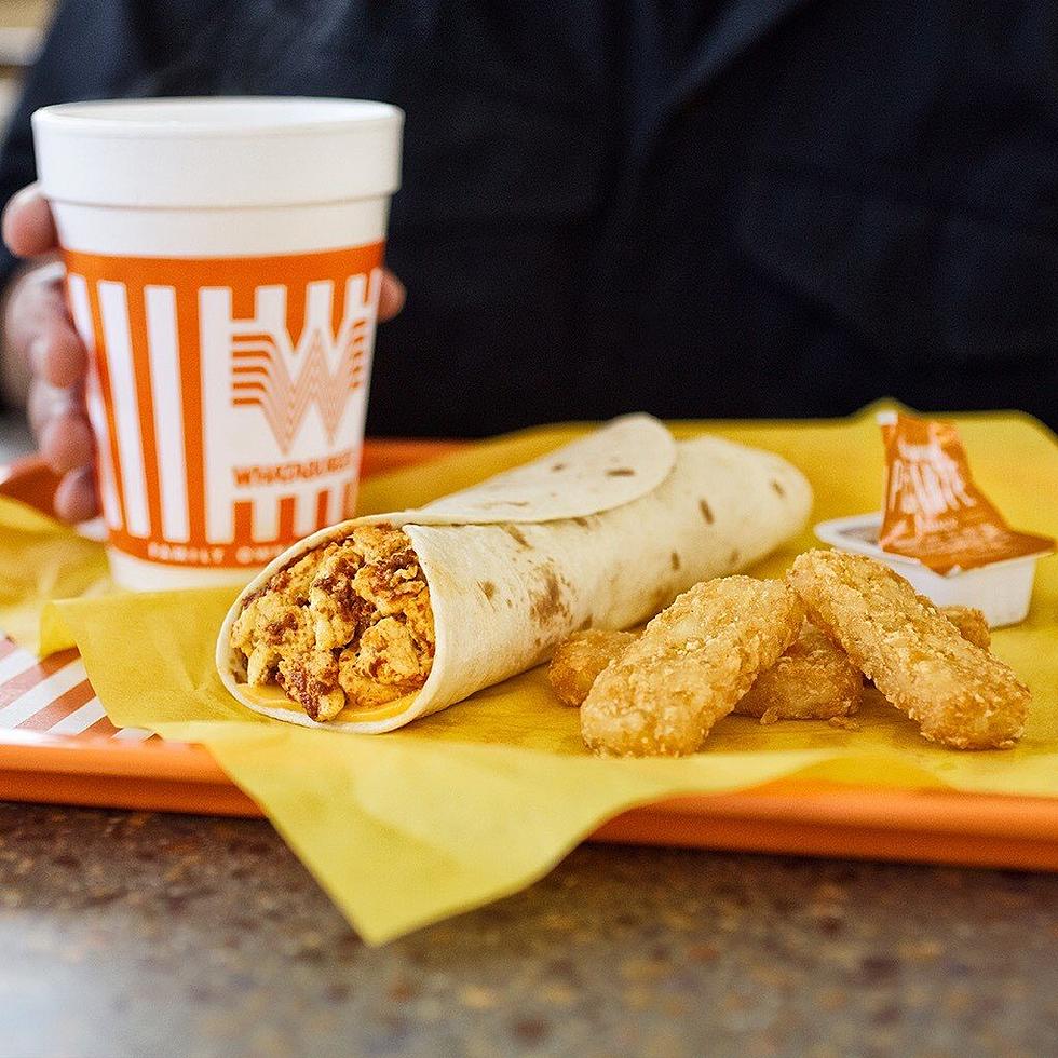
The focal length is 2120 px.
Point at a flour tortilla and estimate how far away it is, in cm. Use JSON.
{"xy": [563, 554], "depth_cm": 48.0}
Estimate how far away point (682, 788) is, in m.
0.383
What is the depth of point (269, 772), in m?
0.396
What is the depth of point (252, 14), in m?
0.679
